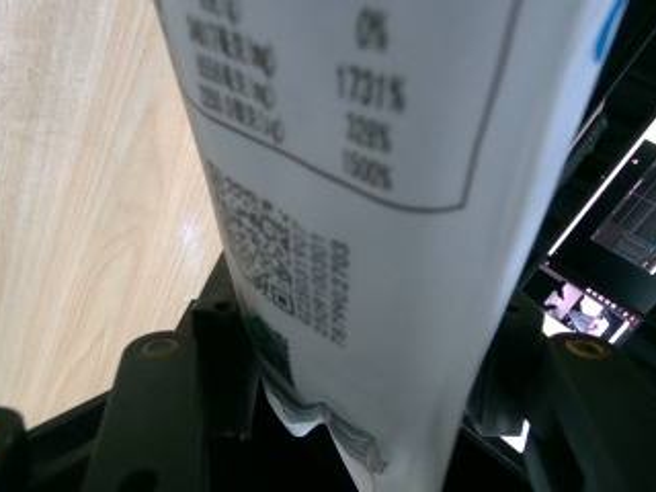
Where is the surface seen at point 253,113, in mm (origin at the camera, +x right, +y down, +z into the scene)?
(-9, -15, 50)

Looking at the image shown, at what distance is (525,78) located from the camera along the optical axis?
0.123ft

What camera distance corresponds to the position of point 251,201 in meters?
0.060

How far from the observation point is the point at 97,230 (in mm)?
235

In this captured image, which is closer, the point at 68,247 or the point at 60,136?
the point at 60,136

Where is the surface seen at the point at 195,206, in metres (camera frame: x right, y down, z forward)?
(-0.087, -0.026, 0.289)

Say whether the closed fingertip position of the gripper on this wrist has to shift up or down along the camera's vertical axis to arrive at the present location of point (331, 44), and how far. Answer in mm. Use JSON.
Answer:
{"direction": "up", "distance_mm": 25}

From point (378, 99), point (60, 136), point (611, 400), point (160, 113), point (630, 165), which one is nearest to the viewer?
point (378, 99)

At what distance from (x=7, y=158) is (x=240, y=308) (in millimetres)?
155

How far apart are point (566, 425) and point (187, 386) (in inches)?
2.14

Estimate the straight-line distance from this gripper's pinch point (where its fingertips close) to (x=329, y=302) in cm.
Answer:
5.0

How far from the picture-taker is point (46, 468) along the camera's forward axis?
6.2 centimetres

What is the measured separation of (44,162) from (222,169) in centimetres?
17.2

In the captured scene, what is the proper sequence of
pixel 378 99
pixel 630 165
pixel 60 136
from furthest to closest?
1. pixel 630 165
2. pixel 60 136
3. pixel 378 99

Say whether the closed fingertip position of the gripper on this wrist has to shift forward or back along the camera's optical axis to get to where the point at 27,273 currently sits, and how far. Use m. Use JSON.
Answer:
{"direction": "forward", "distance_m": 0.103}

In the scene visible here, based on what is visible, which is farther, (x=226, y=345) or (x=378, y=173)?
(x=226, y=345)

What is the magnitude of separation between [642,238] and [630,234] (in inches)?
1.15

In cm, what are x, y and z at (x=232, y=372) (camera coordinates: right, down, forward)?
(-1.8, 2.4, 8.3)

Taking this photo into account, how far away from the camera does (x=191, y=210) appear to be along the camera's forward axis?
289 millimetres

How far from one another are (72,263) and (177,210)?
0.224ft

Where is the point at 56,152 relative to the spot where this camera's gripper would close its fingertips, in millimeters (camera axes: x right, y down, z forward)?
(-124, -48, 78)

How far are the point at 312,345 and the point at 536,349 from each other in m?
0.039

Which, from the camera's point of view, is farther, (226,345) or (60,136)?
(60,136)

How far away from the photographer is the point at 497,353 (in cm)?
8.0

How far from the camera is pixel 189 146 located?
0.830 feet

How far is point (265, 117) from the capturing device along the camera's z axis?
1.95 inches

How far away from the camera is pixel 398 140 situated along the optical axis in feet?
0.142
